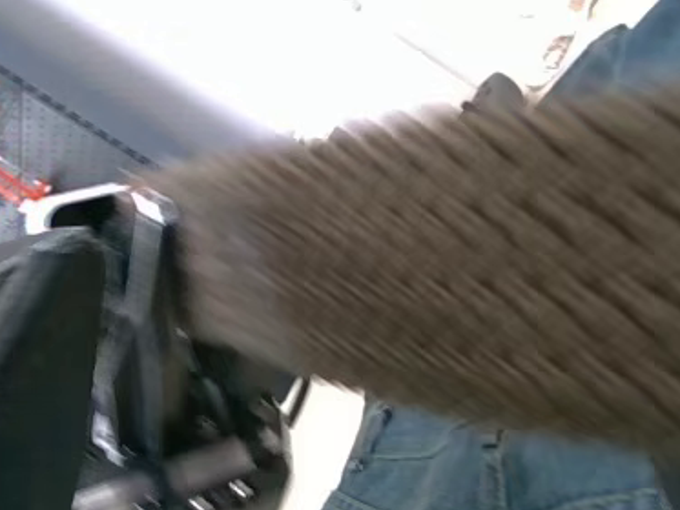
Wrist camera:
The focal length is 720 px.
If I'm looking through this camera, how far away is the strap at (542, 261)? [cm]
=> about 6.1 cm
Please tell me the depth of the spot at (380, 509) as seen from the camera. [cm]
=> about 36.0 cm
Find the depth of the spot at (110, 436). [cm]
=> about 17.5 cm
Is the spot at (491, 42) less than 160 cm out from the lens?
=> yes
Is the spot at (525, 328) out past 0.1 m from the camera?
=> no
